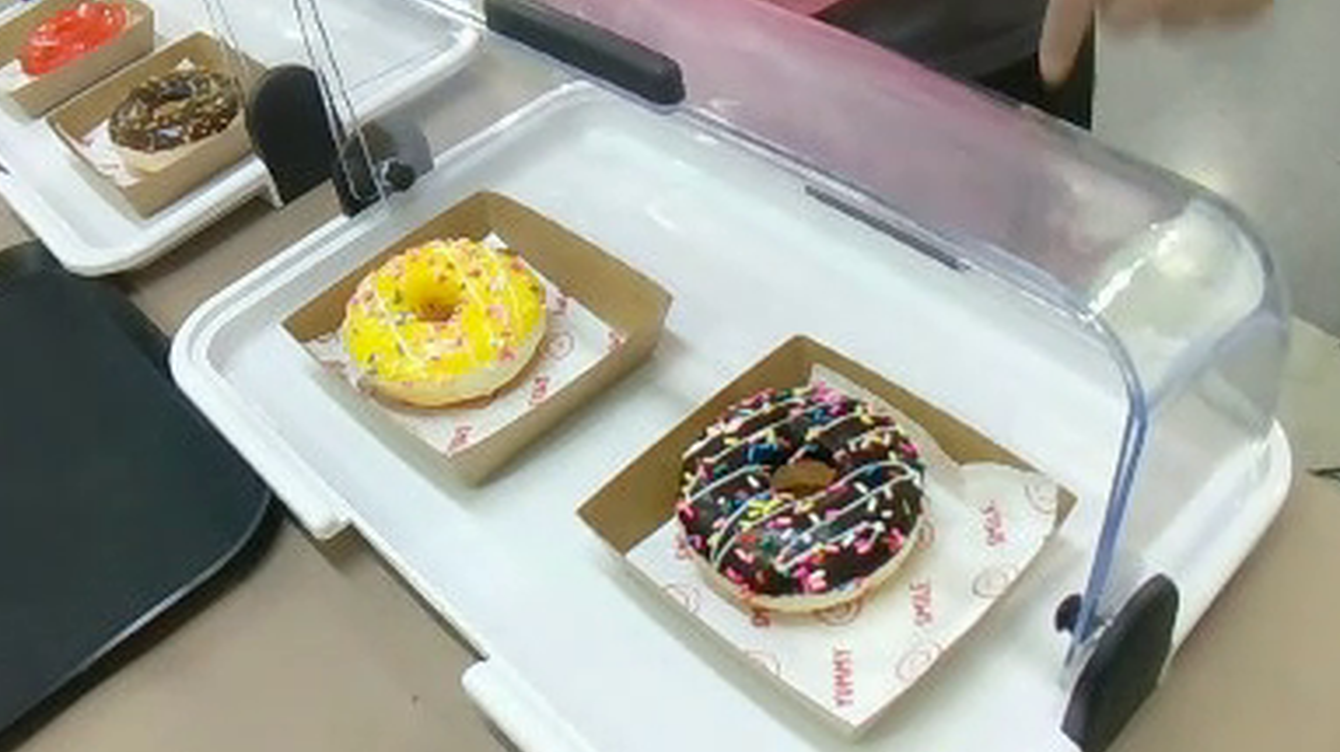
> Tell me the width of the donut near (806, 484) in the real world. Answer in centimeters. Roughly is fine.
9 cm
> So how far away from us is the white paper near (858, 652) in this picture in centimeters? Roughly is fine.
43 cm
